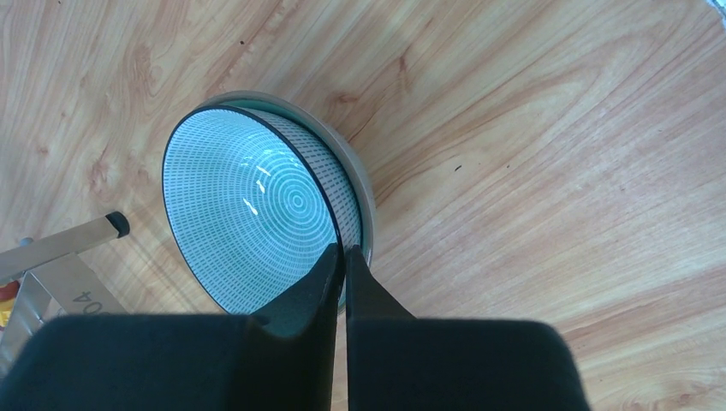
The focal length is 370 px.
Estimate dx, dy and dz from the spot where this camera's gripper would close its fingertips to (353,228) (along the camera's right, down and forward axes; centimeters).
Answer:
(0.3, -0.9, 0.4)

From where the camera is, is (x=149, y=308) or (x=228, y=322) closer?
(x=228, y=322)

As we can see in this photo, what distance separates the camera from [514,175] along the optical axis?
187 millimetres

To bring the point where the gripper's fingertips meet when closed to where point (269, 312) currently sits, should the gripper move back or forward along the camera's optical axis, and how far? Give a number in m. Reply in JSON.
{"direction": "back", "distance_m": 0.070}

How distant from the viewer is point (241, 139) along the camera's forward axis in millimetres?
179

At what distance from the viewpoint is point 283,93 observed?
22.3 centimetres

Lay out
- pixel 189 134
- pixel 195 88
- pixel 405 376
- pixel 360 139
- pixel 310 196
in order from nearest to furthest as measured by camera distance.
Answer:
pixel 405 376
pixel 189 134
pixel 310 196
pixel 360 139
pixel 195 88

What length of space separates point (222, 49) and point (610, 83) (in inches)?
8.39

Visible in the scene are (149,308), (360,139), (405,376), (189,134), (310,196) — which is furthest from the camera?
(149,308)

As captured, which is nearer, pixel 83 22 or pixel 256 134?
pixel 256 134

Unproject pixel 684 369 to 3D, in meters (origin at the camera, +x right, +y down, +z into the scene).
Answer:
(0.164, 0.084, 0.185)

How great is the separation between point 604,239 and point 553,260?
0.026 meters

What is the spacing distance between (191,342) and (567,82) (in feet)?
0.607

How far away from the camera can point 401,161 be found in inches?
8.20

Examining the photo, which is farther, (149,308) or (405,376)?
(149,308)

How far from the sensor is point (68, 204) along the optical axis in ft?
1.151

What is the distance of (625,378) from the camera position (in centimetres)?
19.8

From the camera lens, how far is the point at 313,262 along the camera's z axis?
191 millimetres

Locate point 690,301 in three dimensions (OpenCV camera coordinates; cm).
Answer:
(15.8, 4.7, 17.4)

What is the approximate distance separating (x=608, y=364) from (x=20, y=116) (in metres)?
0.495

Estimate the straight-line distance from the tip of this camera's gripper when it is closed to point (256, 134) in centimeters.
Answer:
7.4

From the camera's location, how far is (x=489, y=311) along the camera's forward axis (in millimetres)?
217

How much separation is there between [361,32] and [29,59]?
0.980ft

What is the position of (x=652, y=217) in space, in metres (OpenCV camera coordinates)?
(0.136, 0.007, 0.169)

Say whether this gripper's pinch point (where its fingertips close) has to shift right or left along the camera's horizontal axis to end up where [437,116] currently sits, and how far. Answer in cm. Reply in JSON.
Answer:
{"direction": "right", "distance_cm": 4.6}

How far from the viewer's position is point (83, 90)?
0.955 feet

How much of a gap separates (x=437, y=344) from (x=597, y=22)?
17.9 cm
